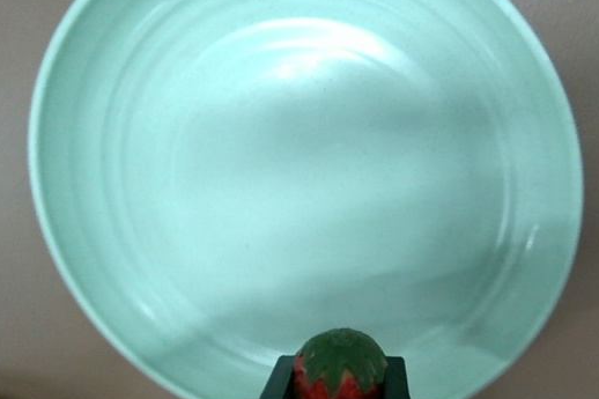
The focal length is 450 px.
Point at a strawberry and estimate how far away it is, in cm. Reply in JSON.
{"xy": [339, 384], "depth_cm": 13.5}
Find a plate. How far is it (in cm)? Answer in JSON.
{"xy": [133, 312], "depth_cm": 18.7}
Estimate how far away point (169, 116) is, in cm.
16.9
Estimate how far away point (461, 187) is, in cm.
17.1
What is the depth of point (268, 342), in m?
0.199
